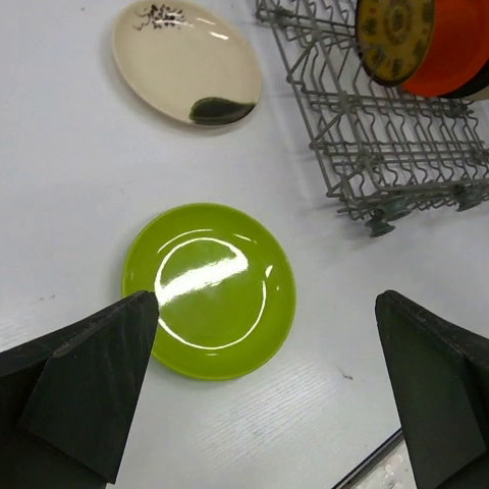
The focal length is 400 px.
Of the green plate @ (216, 270) and the cream plate @ (180, 56), the object with the smaller distance to the gripper's fingertips is the green plate.
If the robot picked up the dish rack @ (397, 153), it would carry it to the cream plate @ (180, 56) by moving it to the left in the frame.
The vertical direction in the picture that takes the green plate @ (216, 270) to the dish rack @ (397, 153) is up.
Pushing the dish rack @ (397, 153) to the green plate @ (216, 270) moves it, in depth from the camera, closer
